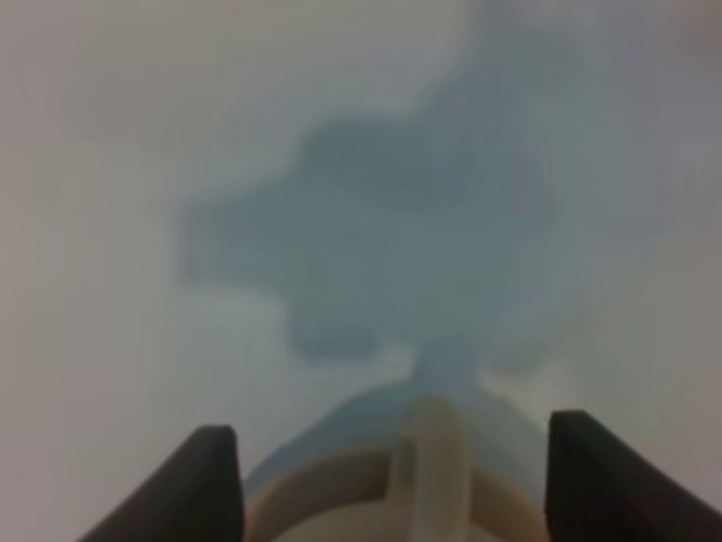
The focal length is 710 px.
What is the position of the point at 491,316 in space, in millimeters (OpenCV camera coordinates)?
(40, 14, 215)

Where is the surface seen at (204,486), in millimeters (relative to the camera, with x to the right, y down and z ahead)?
(-22, 30, 98)

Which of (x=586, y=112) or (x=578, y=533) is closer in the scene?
(x=578, y=533)

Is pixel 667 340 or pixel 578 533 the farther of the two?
pixel 667 340

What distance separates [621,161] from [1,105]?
18.8 cm

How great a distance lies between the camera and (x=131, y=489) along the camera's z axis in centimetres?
20.5

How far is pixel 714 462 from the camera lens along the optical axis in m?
0.21

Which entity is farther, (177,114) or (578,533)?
(177,114)

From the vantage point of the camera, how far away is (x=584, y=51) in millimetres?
222

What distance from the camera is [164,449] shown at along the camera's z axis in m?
0.21

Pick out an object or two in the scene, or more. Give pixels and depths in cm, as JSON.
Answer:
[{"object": "blurred handle", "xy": [436, 453], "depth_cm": 20.2}, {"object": "teapot", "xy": [326, 505], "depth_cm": 20.0}]

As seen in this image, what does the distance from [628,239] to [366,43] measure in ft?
0.33

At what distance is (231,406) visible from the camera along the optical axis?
20.8 centimetres

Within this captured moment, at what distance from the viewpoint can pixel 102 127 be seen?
213 millimetres

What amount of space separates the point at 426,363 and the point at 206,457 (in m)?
0.12

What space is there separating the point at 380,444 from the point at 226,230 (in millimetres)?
78

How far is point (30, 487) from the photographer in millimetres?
203

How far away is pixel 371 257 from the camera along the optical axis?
8.46 inches
